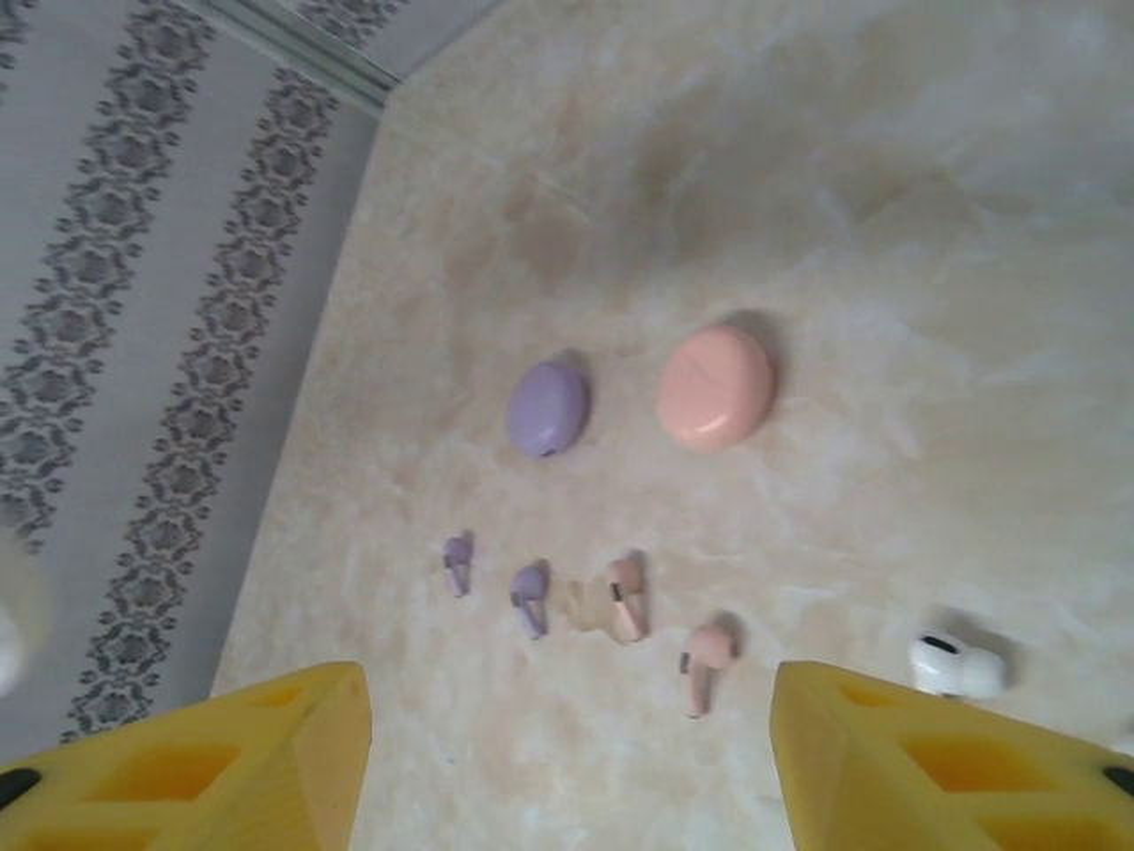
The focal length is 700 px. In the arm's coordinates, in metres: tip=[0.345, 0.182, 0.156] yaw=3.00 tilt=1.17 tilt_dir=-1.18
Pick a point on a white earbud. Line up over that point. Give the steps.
White earbud: at (954, 669)
Where the gripper would land: (1000, 731)
Gap right in the image ~ -0.003 m
Gap up in the image ~ 0.015 m
Image right, in the arm's axes = (cos(yaw), sin(yaw)) = (cos(3.00), sin(3.00)) = (-0.990, 0.141)
Image up, in the arm's axes = (-sin(yaw), cos(yaw)) = (-0.141, -0.990)
Move = gap right * image right + gap up * image up = -0.003 * (-0.990, 0.141) + 0.015 * (-0.141, -0.990) = (0.001, -0.015) m
Target = tip + move = (0.345, 0.182) + (0.001, -0.015) = (0.346, 0.167) m
Distance to move = sqrt(0.001**2 + (-0.015)**2) = 0.015 m
Lined up already (within 0.02 m)? 0.015 < 0.02, so yes
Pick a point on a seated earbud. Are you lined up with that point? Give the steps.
Seated earbud: at (628, 580)
Where the gripper would land: (1000, 731)
Gap right in the image ~ -0.121 m
Gap up in the image ~ 0.064 m
Image right, in the arm's axes = (cos(yaw), sin(yaw)) = (cos(3.00), sin(3.00)) = (-0.990, 0.141)
Image up, in the arm's axes = (-sin(yaw), cos(yaw)) = (-0.141, -0.990)
Move = gap right * image right + gap up * image up = -0.121 * (-0.990, 0.141) + 0.064 * (-0.141, -0.990) = (0.111, -0.080) m
Target = tip + move = (0.345, 0.182) + (0.111, -0.080) = (0.456, 0.102) m
Distance to move = sqrt(0.111**2 + (-0.080)**2) = 0.137 m
Lined up (within 0.02 m)? 0.137 >= 0.02, so no
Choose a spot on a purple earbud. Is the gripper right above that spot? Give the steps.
Purple earbud: at (528, 584)
Where the gripper would land: (1000, 731)
Gap right in the image ~ -0.185 m
Gap up in the image ~ 0.075 m
Image right, in the arm's axes = (cos(yaw), sin(yaw)) = (cos(3.00), sin(3.00)) = (-0.990, 0.141)
Image up, in the arm's axes = (-sin(yaw), cos(yaw)) = (-0.141, -0.990)
Move = gap right * image right + gap up * image up = -0.185 * (-0.990, 0.141) + 0.075 * (-0.141, -0.990) = (0.173, -0.100) m
Target = tip + move = (0.345, 0.182) + (0.173, -0.100) = (0.518, 0.082) m
Distance to move = sqrt(0.173**2 + (-0.100)**2) = 0.200 m
Lined up (within 0.02 m)? 0.200 >= 0.02, so no
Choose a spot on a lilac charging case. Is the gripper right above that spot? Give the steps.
Lilac charging case: at (550, 403)
Where the gripper would land: (1000, 731)
Gap right in the image ~ -0.154 m
Gap up in the image ~ 0.154 m
Image right, in the arm's axes = (cos(yaw), sin(yaw)) = (cos(3.00), sin(3.00)) = (-0.990, 0.141)
Image up, in the arm's axes = (-sin(yaw), cos(yaw)) = (-0.141, -0.990)
Move = gap right * image right + gap up * image up = -0.154 * (-0.990, 0.141) + 0.154 * (-0.141, -0.990) = (0.131, -0.174) m
Target = tip + move = (0.345, 0.182) + (0.131, -0.174) = (0.476, 0.008) m
Distance to move = sqrt(0.131**2 + (-0.174)**2) = 0.218 m
Lined up (within 0.02 m)? 0.218 >= 0.02, so no
